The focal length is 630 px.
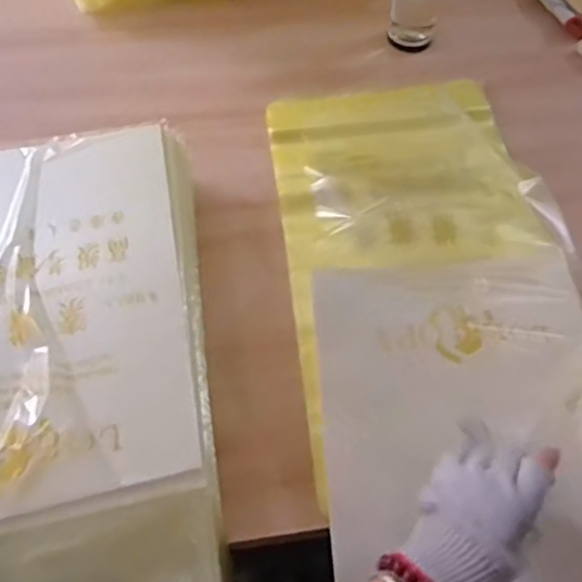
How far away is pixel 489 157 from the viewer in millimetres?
689

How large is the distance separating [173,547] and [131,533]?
3.2cm

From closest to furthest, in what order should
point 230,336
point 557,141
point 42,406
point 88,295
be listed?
point 42,406
point 88,295
point 230,336
point 557,141

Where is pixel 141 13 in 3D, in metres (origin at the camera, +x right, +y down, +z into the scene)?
(-0.227, -0.421, 0.906)

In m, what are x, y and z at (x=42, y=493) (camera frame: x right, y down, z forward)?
(-0.185, 0.147, 0.521)

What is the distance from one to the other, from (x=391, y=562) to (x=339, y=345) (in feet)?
0.60

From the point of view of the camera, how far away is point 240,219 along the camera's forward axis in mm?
716

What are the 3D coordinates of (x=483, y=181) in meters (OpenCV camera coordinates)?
(0.213, -0.121, 0.670)

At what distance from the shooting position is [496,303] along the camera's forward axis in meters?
0.59

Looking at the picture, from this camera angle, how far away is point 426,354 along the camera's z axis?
57.0 centimetres

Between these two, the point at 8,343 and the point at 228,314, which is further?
the point at 228,314

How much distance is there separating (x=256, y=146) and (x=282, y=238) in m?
0.14

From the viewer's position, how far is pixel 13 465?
52.8 cm

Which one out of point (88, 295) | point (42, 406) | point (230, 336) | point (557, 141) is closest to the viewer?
point (42, 406)

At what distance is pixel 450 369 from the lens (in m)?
0.56

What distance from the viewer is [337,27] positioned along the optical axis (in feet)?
2.98

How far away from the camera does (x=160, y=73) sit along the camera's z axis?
0.90 m

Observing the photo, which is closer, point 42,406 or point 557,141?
point 42,406

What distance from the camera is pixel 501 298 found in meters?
0.59

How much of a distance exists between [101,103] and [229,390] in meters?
0.47

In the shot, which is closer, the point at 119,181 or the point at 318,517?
the point at 318,517

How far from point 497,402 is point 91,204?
434 mm
